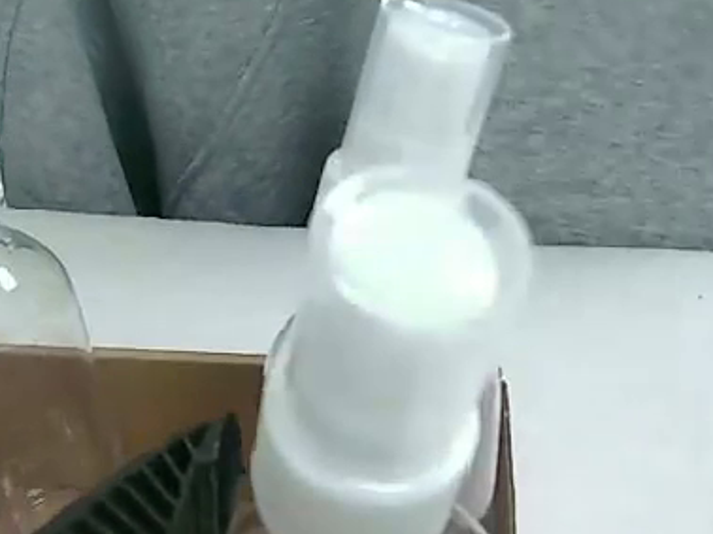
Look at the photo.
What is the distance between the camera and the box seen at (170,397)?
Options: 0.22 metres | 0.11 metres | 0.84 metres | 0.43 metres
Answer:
0.22 metres
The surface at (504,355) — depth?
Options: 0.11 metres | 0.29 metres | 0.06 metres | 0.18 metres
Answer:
0.29 metres
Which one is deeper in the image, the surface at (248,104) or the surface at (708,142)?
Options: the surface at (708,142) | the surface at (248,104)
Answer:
the surface at (248,104)
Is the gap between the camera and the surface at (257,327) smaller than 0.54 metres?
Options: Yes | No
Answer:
Yes
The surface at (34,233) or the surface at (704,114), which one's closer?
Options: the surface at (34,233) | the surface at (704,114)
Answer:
the surface at (704,114)
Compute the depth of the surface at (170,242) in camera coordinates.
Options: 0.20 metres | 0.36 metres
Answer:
0.36 metres
